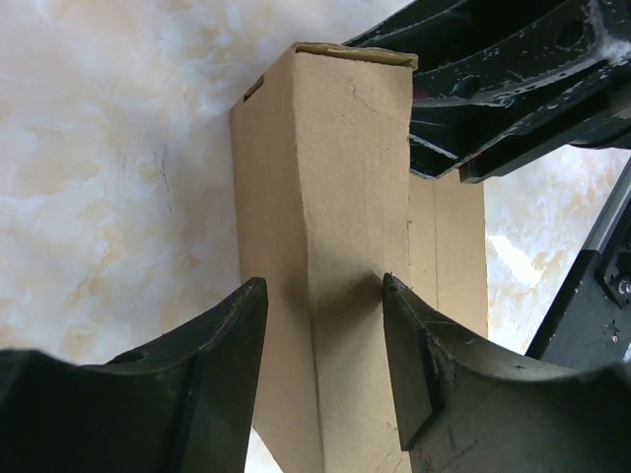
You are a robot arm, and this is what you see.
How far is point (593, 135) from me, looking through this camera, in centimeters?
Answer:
16.6 centimeters
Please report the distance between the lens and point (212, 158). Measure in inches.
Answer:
7.9 inches
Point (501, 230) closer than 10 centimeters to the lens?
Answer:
no
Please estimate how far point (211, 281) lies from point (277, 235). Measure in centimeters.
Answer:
6.9 centimeters
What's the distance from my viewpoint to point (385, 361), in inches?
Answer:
5.8 inches
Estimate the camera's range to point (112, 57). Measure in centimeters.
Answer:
17.6 centimeters
